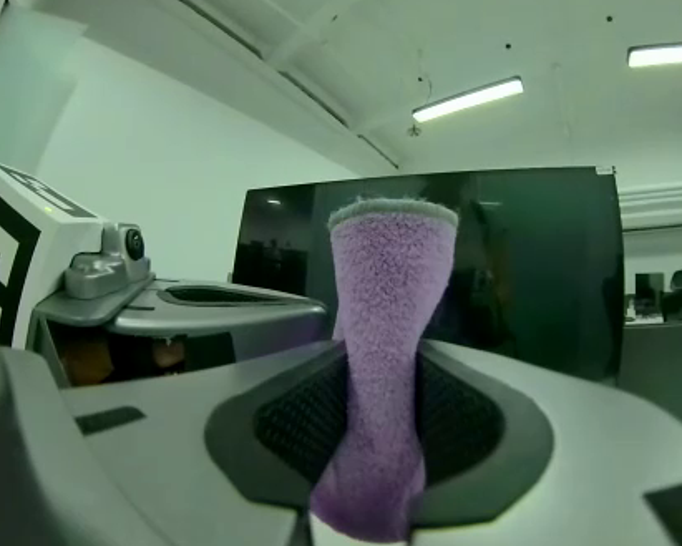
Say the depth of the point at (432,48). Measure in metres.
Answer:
1.841 m.
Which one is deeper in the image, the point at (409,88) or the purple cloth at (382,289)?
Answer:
The point at (409,88).
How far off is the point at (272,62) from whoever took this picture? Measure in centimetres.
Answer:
232.0 cm.
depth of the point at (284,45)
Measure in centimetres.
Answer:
205.4 cm.
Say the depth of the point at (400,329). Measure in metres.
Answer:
0.096 m.
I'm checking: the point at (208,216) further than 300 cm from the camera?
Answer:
No.
